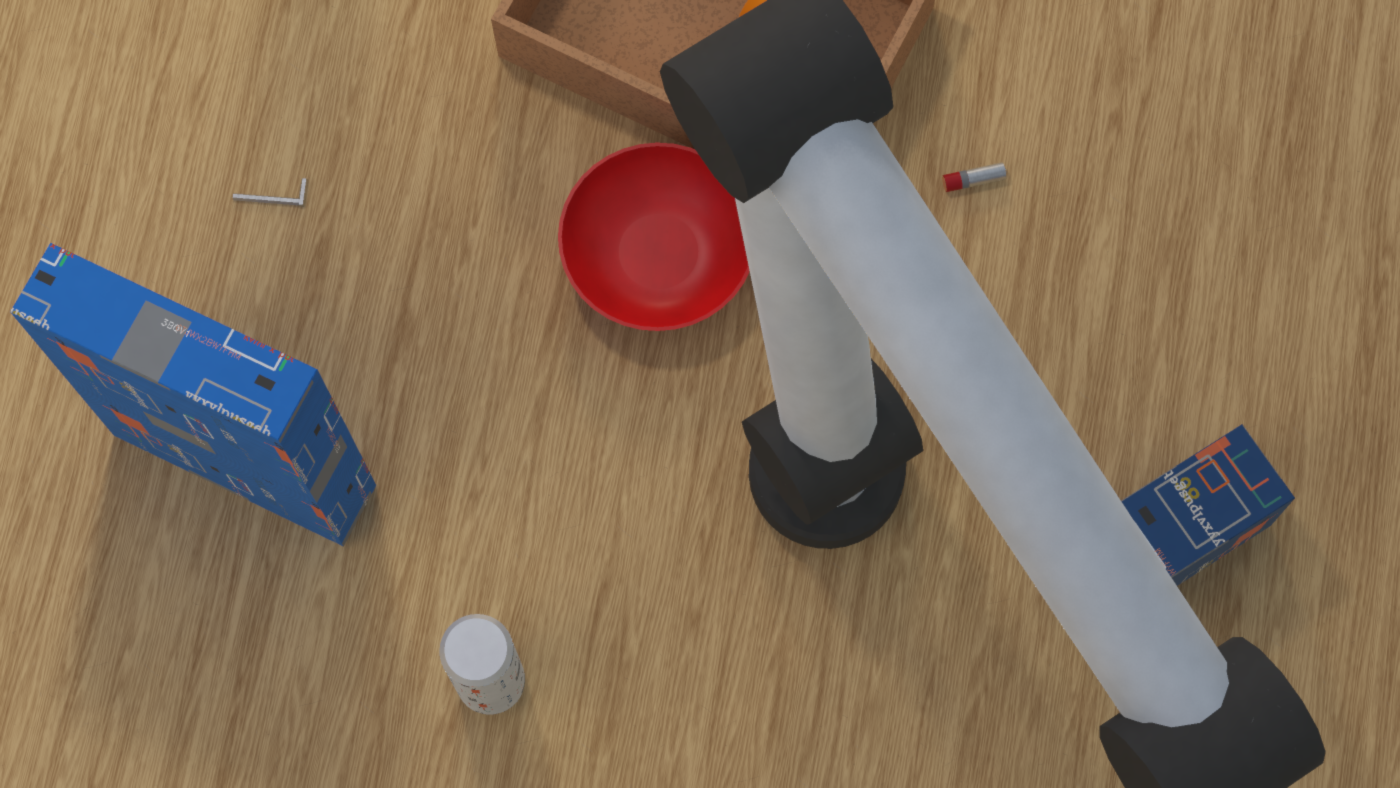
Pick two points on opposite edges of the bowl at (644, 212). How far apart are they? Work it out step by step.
Actual size ≈ 15.1 cm
Endpoints: (631, 146), (668, 329)
Size in the image = √((668 − 631)² + (329 − 146)²) = 187 px
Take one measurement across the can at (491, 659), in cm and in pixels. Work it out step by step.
Actual size ≈ 5.1 cm
Endpoints: (450, 680), (514, 648)
Size in the image = √((514 − 450)² + (680 − 648)²) = 72 px
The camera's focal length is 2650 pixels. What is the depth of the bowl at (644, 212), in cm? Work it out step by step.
Distance from the camera = focal length × actual size ÷ size in the image = 2650 × 15.1 ÷ 187 = 214.0 cm
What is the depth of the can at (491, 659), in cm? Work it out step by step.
Distance from the camera = focal length × actual size ÷ size in the image = 2650 × 5.1 ÷ 72 = 187.7 cm
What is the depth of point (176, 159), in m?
2.156
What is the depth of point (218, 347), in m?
1.775
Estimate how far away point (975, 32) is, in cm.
218.2
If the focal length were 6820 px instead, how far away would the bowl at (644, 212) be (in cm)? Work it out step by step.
Distance from the camera = focal length × actual size ÷ size in the image = 6820 × 15.1 ÷ 187 = 550.7 cm
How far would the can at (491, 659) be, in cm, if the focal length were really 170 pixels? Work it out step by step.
Distance from the camera = focal length × actual size ÷ size in the image = 170 × 5.1 ÷ 72 = 12.0 cm
